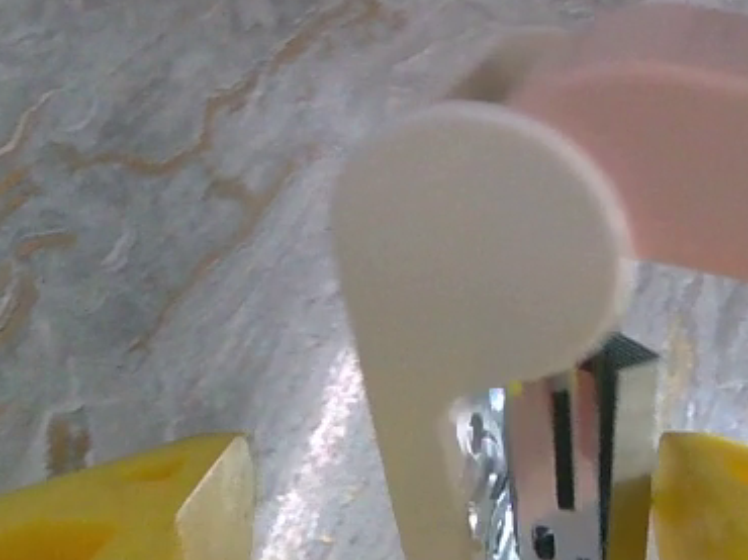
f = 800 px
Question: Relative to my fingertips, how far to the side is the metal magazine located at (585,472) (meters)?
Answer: 0.014 m right to line up with the metal magazine located at (585,472).

